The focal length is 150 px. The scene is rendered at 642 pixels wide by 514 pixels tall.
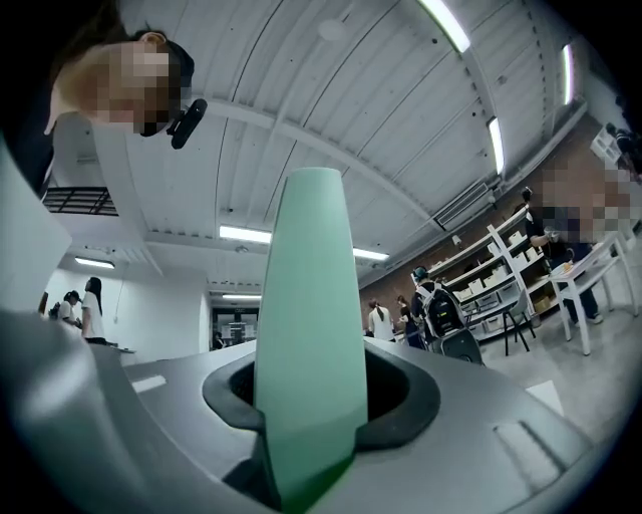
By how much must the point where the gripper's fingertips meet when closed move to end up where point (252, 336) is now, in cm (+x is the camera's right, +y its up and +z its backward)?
(-249.9, -276.0, -487.7)

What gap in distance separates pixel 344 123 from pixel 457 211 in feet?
8.917

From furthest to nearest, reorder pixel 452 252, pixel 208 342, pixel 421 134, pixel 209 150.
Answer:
pixel 208 342 > pixel 452 252 > pixel 421 134 > pixel 209 150

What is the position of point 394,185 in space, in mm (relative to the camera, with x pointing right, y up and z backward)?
(1042, 1055, -1885)

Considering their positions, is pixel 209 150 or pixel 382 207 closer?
pixel 209 150

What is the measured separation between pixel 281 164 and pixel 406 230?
9.443 feet

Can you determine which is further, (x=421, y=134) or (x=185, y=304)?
(x=185, y=304)

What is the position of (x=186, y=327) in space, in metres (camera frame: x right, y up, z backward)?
(-2.740, -1.376, -2.347)

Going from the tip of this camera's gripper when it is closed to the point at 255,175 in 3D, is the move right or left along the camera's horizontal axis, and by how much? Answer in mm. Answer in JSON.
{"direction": "left", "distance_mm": 759}

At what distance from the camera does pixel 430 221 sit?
2.676 metres

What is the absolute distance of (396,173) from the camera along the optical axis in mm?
1856

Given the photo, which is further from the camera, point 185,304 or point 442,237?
point 442,237

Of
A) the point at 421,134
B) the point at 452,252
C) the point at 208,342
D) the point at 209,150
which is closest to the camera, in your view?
the point at 209,150

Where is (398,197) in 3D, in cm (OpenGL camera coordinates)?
(115.4, 93.1, -200.6)

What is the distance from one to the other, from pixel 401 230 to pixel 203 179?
3.587 metres

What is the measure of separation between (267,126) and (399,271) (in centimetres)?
423.6

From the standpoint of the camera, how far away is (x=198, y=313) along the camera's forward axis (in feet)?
8.618

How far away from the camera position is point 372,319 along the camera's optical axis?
255.6 cm

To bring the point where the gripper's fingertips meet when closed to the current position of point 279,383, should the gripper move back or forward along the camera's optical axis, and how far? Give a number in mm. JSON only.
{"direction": "back", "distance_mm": 47}

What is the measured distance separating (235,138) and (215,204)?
94.4 centimetres

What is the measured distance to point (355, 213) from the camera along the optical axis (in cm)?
244.6

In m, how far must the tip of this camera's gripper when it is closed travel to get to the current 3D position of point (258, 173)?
1.788

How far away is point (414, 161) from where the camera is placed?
5.546 ft

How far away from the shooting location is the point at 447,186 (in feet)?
6.952

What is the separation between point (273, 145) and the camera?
52.34 inches

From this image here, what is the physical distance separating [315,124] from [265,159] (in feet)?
2.006

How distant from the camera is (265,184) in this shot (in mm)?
1706
